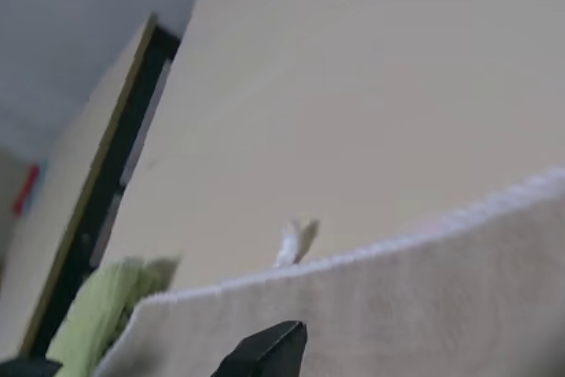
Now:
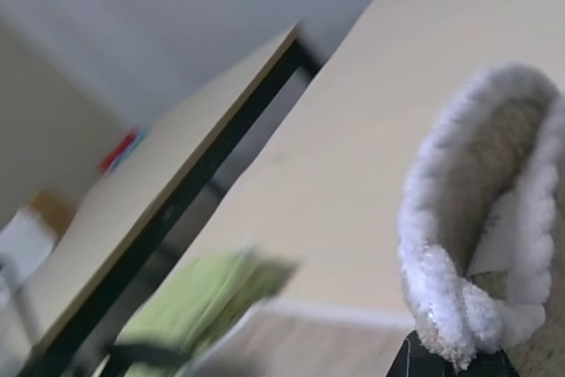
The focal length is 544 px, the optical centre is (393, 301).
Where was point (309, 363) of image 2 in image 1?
[187, 340]
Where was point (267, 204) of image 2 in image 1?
[148, 208]
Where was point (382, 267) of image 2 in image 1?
[227, 241]
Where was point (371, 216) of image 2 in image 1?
[218, 197]
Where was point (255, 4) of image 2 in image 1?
[104, 4]
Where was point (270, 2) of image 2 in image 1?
out of view
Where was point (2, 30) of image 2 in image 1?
out of view
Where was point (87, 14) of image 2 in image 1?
out of view
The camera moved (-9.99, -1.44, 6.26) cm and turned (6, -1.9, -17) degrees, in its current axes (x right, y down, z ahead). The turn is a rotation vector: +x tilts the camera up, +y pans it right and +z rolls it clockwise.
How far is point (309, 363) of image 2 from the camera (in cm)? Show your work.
Same point in image 1: (187, 340)
Lens distortion: small
With the camera's turn undone = (187, 340) rotated by (-6, 1.9, 17) degrees = (195, 337)
Parallax in x = 195 - 309 = -114 px
Pixels from centre = 195 - 393 = -198 px
Depth = (focal length * move right - pixels from centre * move ahead) / parallax = (544 * (-9.99) - (-198) * 6.26) / (-114) = (-5434.56 - (-1239.48)) / (-114) = -4195.08 / (-114) = 36.8 cm
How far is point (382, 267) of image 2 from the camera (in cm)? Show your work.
Same point in image 1: (227, 241)
Lens distortion: small
With the camera's turn undone = (227, 241) rotated by (-6, 1.9, 17) degrees = (264, 255)
Parallax in x = 264 - 382 = -118 px
Pixels from centre = 264 - 393 = -129 px
Depth = (focal length * move right - pixels from centre * move ahead) / parallax = (544 * (-9.99) - (-129) * 6.26) / (-118) = (-5434.56 - (-807.54)) / (-118) = -4627.02 / (-118) = 39.2 cm
